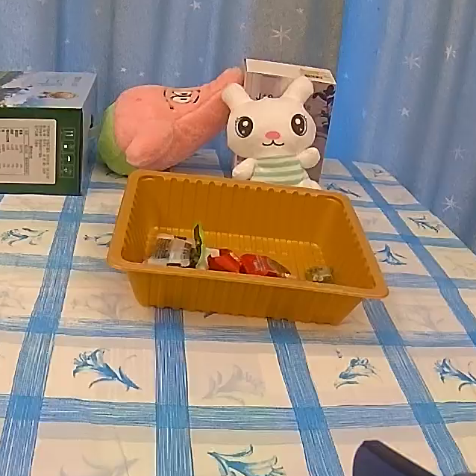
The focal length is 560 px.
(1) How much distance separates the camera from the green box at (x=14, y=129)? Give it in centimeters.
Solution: The depth is 71.7 cm.
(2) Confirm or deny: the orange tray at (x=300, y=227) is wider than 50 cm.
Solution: nope
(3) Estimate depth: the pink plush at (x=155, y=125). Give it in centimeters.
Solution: Maybe 78.6 cm.
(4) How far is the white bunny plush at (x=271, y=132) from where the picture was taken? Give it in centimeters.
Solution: Estimated at 72.9 cm.
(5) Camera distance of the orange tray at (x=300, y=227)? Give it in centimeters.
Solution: Maybe 69.7 cm.
